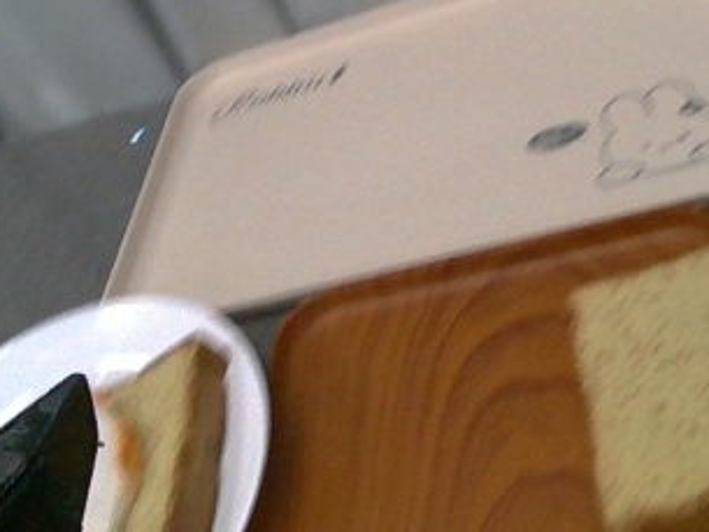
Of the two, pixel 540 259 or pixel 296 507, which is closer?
pixel 296 507

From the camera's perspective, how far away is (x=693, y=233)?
0.405 metres

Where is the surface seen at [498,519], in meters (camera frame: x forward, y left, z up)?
(0.352, -0.054, -0.094)

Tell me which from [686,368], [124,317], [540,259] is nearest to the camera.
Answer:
[686,368]

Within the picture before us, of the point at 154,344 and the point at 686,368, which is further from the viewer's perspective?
the point at 154,344

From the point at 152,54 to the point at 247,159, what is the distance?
0.143 m

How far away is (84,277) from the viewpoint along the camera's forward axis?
1.878ft

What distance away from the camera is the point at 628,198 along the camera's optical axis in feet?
1.441

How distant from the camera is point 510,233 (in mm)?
453

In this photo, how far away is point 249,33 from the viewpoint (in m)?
0.653

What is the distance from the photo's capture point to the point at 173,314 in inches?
18.00

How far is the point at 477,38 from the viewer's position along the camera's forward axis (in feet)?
1.914

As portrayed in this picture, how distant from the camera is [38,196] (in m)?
0.663

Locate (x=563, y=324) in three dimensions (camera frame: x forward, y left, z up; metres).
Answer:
(0.400, -0.090, -0.025)

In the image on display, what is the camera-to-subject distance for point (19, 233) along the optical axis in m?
0.638

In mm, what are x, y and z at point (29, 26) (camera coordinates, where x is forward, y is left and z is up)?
(665, 236, 174)

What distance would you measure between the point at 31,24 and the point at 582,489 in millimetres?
517

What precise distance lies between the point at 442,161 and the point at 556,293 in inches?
5.09

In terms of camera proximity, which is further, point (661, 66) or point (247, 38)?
point (247, 38)

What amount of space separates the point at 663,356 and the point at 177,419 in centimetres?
19.3

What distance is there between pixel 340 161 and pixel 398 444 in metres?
0.211

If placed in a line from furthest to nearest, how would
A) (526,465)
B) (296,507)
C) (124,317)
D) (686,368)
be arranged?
1. (124,317)
2. (296,507)
3. (526,465)
4. (686,368)

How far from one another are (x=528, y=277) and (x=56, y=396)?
35.0cm
